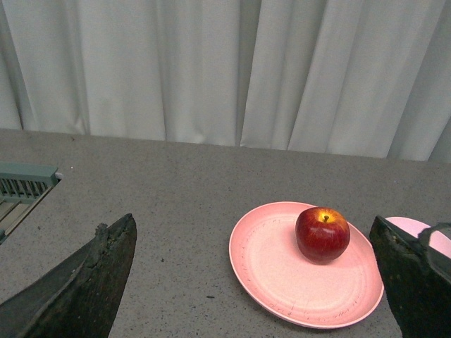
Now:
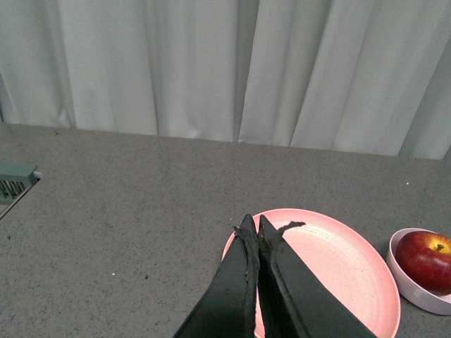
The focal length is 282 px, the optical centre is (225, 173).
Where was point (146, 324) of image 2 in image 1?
[165, 298]
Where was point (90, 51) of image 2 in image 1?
[106, 65]
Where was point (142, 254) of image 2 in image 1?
[158, 241]
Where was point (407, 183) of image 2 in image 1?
[395, 181]
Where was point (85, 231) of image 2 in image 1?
[106, 222]
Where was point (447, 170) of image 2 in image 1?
[431, 170]
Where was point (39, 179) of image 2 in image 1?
[60, 179]
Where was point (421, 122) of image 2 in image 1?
[406, 126]
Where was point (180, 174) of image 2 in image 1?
[188, 175]
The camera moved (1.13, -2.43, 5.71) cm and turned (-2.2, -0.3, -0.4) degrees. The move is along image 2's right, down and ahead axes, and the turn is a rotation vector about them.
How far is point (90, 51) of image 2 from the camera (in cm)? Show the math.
In image 1: (106, 65)
Lens distortion: small
With the camera's turn undone = (106, 65) rotated by (2.2, 0.3, 0.4) degrees = (107, 52)
Parallax in x = 107 − 90 = 17 px
Pixels from centre = 107 − 225 = -118 px
Depth = (focal length × move right − pixels from centre × move ahead) / parallax = (282 × 1.13 − (-118) × 5.71) / 17 = (318.66 − (-673.78)) / 17 = 992.44 / 17 = 58.4 cm
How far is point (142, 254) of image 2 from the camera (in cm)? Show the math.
In image 1: (158, 241)
Lens distortion: small
With the camera's turn undone = (158, 241) rotated by (2.2, 0.3, 0.4) degrees = (160, 229)
Parallax in y = 229 − 254 = -25 px
Pixels from centre = 229 − 173 = 56 px
Depth = (focal length × move down − pixels from centre × move ahead) / parallax = (282 × (-2.43) − 56 × 5.71) / (-25) = (-685.26 − 319.76) / (-25) = -1005.02 / (-25) = 40.2 cm
